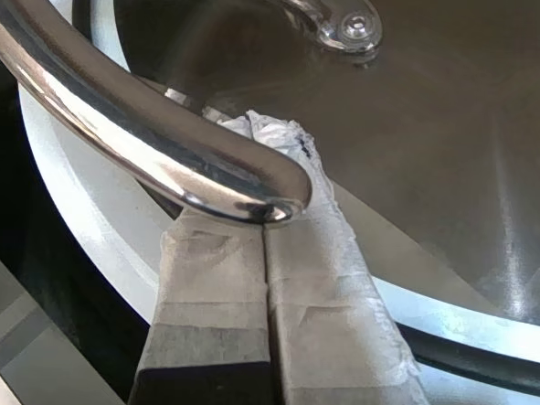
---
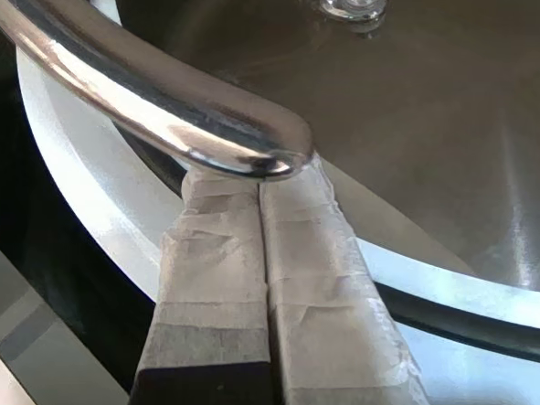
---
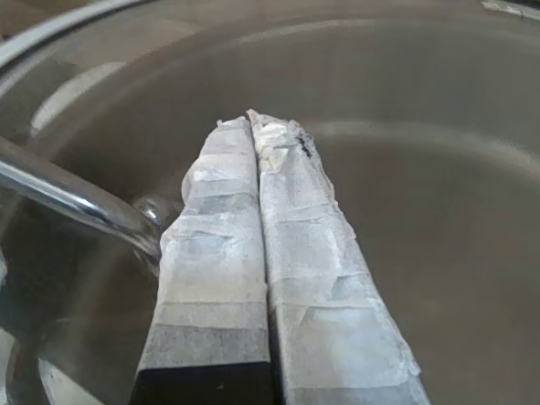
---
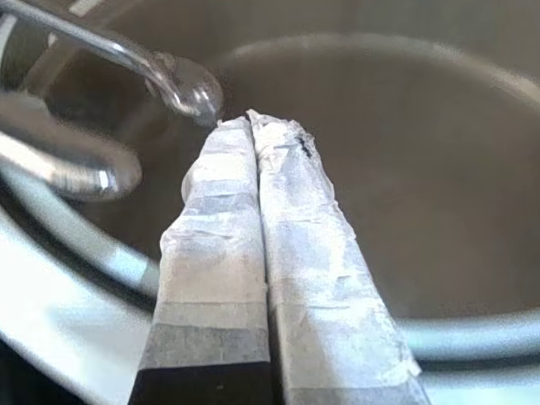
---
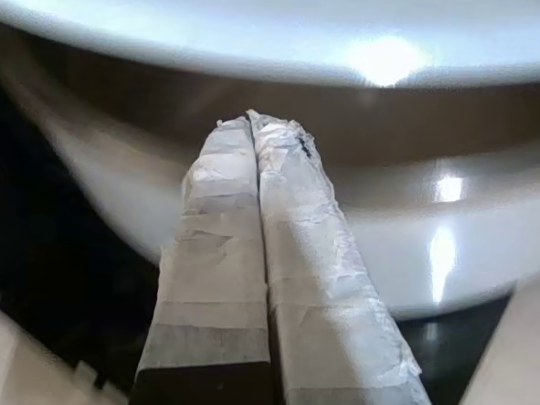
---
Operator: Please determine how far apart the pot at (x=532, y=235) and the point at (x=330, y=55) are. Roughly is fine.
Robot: Straight line: 122 mm.
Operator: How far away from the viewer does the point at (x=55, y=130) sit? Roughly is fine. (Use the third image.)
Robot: Maybe 225 mm.
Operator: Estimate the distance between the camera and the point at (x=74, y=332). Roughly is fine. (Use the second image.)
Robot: Looks like 243 mm.
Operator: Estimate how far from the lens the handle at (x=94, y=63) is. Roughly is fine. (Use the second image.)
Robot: Its depth is about 84 mm.
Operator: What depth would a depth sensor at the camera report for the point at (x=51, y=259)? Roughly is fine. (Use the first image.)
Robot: I'd estimate 269 mm.
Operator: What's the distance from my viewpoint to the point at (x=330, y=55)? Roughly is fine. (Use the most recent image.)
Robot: Depth: 122 mm.
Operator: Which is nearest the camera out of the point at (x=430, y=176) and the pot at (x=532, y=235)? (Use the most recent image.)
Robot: Going with the point at (x=430, y=176).
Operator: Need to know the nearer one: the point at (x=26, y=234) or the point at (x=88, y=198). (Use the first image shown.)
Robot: Should be the point at (x=88, y=198).
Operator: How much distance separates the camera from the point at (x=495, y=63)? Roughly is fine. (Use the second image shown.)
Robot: 280 mm or so.
